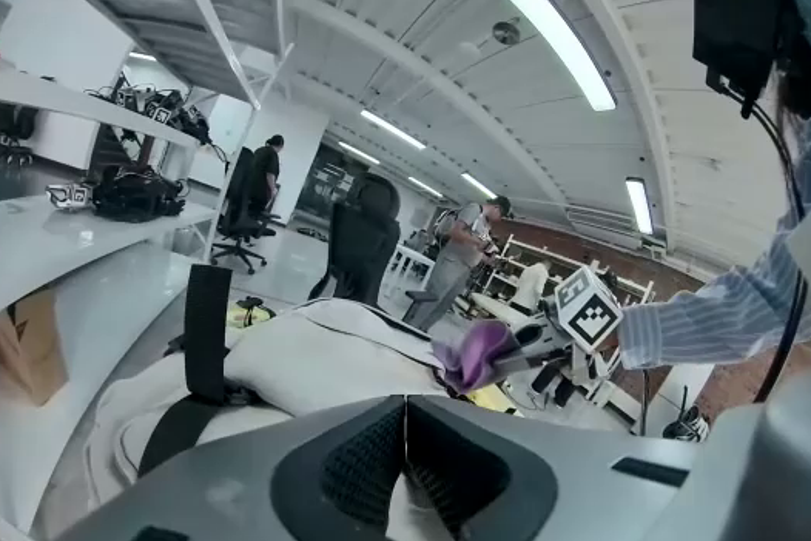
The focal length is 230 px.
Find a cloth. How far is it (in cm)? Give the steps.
Position in the image: (491, 339)
Edge pixels: (467, 332), (491, 381)
Size in pixels = √((491 − 467)² + (381 − 332)²) = 55 px
Actual size ≈ 8.7 cm
Distance from the camera = focal length × actual size / size in pixels = 230 × 8.7 / 55 = 36.4 cm
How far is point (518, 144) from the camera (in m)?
2.855
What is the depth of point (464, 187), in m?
5.299
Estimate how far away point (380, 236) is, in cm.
94.6
